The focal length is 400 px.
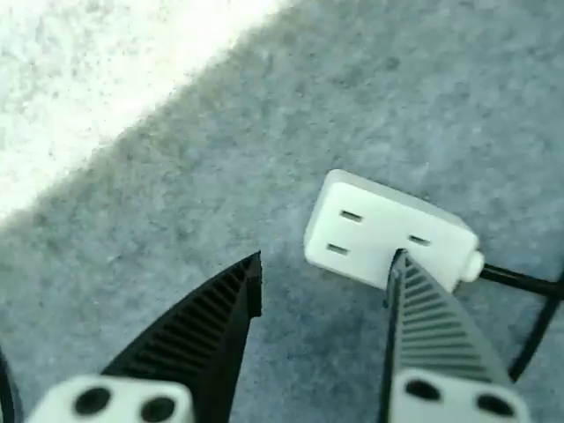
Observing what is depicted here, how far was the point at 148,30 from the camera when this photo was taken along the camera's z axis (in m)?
0.12

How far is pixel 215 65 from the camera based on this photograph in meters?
0.13

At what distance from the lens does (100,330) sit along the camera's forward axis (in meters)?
0.16

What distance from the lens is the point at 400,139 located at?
0.13 meters

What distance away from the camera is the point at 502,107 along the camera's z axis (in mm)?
123

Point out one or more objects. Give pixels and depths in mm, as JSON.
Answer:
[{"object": "outlet socket", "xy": [387, 233], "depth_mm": 129}]

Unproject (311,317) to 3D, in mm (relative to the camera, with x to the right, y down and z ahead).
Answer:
(11, 40, 150)

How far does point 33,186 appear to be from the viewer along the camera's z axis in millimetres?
143

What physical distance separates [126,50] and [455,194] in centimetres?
11.6

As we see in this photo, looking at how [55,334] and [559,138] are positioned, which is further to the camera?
[55,334]

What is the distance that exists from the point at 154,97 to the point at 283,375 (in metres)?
0.12

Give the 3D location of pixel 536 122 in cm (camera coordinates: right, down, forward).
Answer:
(7.9, -2.8, 12.4)

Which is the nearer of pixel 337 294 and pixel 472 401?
pixel 472 401

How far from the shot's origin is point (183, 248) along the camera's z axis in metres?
0.15

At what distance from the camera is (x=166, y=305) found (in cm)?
15.3

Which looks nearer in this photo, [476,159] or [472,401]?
[472,401]

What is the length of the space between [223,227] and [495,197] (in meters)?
0.09

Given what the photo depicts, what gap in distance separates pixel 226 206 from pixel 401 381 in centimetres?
8.4
